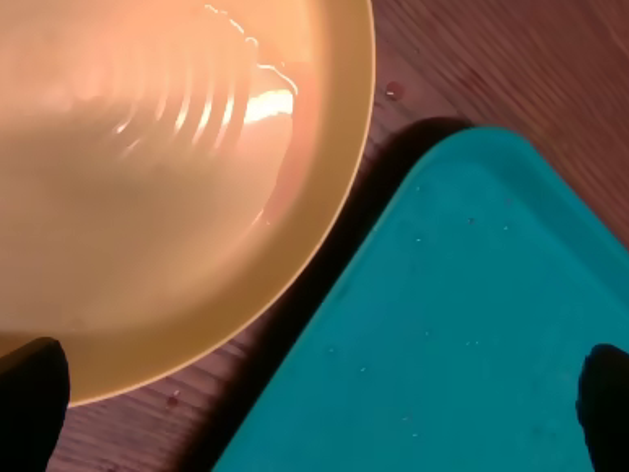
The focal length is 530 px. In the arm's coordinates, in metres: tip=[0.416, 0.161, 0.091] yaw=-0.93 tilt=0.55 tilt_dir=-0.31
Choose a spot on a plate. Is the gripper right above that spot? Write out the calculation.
Plate: at (47, 100)
Going straight down, the gripper lands at: (194, 240)
Offset right in the picture ~ -0.042 m
Offset up in the picture ~ 0.046 m
Picture right, in the arm's axes = (cos(yaw), sin(yaw)) = (cos(-0.93), sin(-0.93)) = (0.598, -0.802)
Picture up, in the arm's axes = (-sin(yaw), cos(yaw)) = (0.802, 0.598)
Move = offset right * picture right + offset up * picture up = -0.042 * (0.598, -0.802) + 0.046 * (0.802, 0.598) = (0.012, 0.061) m
Goal = tip + move = (0.416, 0.161) + (0.012, 0.061) = (0.428, 0.222) m
Distance to move = sqrt(0.012**2 + 0.061**2) = 0.062 m
Lined up (within 0.02 m)? 0.062 >= 0.02, so no
